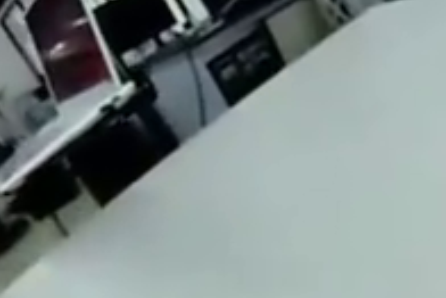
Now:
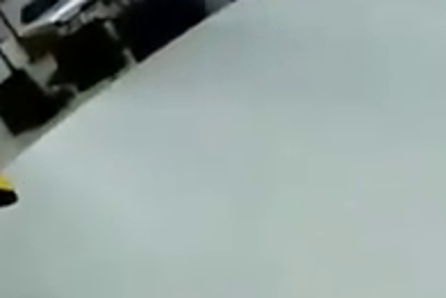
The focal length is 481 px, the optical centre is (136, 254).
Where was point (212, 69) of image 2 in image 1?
[131, 240]
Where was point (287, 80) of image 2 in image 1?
[183, 256]
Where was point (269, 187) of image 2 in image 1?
out of view
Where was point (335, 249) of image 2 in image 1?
out of view
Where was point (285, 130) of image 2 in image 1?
out of view
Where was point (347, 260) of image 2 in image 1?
out of view
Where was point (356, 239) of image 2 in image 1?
out of view
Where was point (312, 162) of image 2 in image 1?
out of view
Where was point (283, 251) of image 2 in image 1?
out of view
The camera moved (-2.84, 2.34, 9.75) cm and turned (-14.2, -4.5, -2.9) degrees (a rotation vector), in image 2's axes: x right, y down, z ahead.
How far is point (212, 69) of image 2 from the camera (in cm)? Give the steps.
Match in image 1: (131, 240)
Lens distortion: too large to triangulate
Depth by eye ~ 40.0 cm
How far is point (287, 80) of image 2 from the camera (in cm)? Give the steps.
Match in image 1: (183, 256)
Lens distortion: too large to triangulate
Depth by eye ~ 30.9 cm
